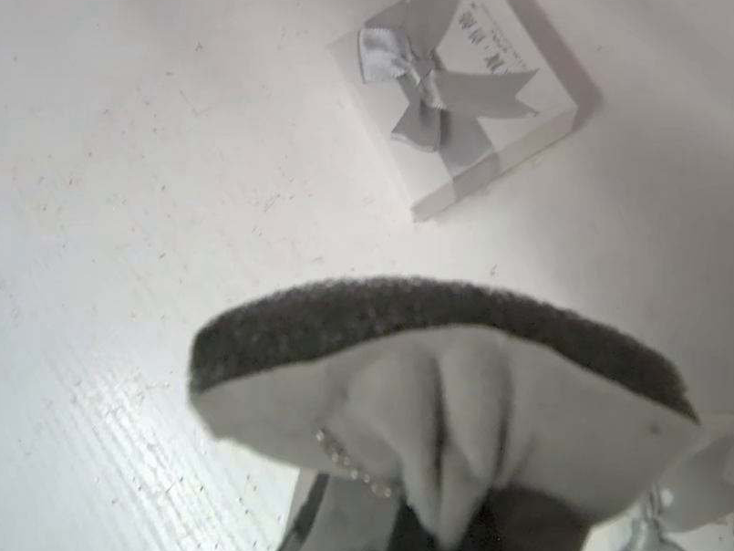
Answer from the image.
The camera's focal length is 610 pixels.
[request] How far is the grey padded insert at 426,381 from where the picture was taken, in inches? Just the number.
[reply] 3.1
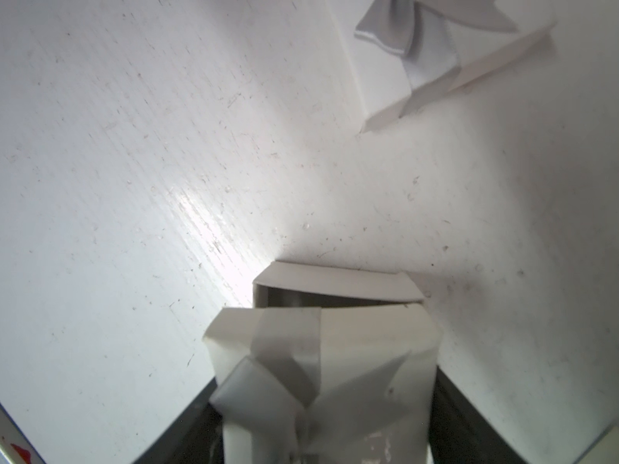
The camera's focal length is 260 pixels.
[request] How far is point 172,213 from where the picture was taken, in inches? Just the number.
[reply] 5.8
